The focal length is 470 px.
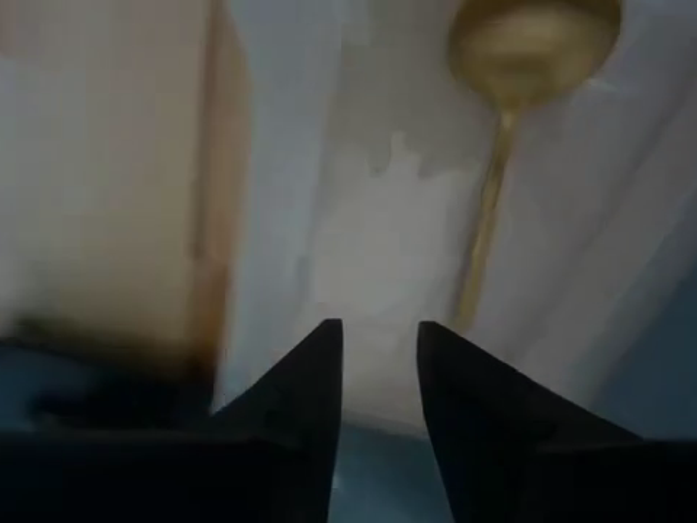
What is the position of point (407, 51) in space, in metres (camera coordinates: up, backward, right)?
(0.063, -0.141, 0.018)

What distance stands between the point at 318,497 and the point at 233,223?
123mm

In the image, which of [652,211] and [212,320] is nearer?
[652,211]

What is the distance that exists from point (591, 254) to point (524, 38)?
0.276ft

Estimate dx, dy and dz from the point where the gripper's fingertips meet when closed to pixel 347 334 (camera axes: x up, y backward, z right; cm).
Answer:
(-1.0, -8.7, -0.9)

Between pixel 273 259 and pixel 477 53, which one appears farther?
pixel 273 259

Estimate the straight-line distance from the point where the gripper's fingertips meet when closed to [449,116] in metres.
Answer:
0.08

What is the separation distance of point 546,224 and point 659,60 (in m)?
0.06

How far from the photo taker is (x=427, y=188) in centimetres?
16.2

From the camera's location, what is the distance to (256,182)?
166 mm

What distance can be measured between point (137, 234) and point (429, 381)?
0.440 ft

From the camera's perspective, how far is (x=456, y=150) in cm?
15.5

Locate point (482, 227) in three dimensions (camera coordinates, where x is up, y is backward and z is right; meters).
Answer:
(0.012, -0.168, 0.048)

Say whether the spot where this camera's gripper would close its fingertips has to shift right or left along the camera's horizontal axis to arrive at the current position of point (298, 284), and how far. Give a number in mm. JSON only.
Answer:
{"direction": "left", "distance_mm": 29}

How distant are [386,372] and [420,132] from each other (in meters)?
0.10

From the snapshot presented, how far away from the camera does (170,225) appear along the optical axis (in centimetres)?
17.7

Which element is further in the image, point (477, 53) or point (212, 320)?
point (212, 320)

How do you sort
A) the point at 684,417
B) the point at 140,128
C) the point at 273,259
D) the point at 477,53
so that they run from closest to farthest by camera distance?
the point at 477,53 < the point at 140,128 < the point at 273,259 < the point at 684,417

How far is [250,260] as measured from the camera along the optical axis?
182mm

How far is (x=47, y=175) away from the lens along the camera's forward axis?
0.17 metres

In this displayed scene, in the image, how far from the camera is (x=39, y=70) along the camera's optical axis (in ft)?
0.49

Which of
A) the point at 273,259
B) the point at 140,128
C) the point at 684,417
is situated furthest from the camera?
the point at 684,417

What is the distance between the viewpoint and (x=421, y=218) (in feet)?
0.55

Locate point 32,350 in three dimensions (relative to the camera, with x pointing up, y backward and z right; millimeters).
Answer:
(-36, -189, -129)

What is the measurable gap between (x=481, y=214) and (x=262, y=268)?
8.5 cm

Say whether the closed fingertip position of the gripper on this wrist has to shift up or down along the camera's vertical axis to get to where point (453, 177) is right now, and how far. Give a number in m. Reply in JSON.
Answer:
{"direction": "up", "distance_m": 0.048}

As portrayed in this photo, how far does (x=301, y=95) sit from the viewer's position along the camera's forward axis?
0.15m
